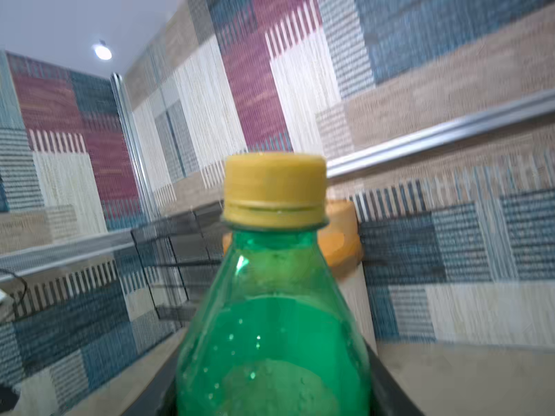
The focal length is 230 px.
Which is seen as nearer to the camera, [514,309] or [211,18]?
[514,309]

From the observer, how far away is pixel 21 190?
62.7 cm

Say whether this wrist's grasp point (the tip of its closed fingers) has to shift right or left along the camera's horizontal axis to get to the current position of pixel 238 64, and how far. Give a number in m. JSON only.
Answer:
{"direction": "left", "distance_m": 0.101}

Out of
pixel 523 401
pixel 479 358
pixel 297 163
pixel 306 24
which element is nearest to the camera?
pixel 297 163

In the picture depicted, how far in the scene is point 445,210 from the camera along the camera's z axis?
1.512 ft

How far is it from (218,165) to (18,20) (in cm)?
61.2

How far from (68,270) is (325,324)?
0.892m

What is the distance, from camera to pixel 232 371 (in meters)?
0.058

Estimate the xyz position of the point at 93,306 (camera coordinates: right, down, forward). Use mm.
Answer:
(-567, 286, 715)

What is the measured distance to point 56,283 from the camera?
653 millimetres

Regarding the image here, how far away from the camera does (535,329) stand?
1.365 ft

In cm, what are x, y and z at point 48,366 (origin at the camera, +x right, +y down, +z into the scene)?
(-60.5, 39.3, 61.0)

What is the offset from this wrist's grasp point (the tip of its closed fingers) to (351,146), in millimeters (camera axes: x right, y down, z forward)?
(167, -176, 427)

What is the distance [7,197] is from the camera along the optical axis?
1.979 feet

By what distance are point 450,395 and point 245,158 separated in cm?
49.8

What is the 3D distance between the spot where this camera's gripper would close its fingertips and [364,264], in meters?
0.508

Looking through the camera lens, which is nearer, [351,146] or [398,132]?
[398,132]

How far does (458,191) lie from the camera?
0.446 metres

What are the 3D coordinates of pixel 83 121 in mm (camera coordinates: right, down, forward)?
(-661, -277, 782)

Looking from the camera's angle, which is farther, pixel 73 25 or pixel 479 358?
pixel 73 25

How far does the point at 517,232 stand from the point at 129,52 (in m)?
1.128

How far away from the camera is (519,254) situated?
0.416m

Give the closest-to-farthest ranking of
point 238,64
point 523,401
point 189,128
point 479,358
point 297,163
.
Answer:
1. point 297,163
2. point 523,401
3. point 479,358
4. point 238,64
5. point 189,128

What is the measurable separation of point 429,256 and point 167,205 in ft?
2.712

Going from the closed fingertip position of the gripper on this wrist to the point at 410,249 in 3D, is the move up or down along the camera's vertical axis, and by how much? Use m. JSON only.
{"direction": "down", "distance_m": 0.032}

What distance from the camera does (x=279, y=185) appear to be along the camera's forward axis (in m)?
0.066

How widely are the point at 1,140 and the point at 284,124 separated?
75.9 centimetres
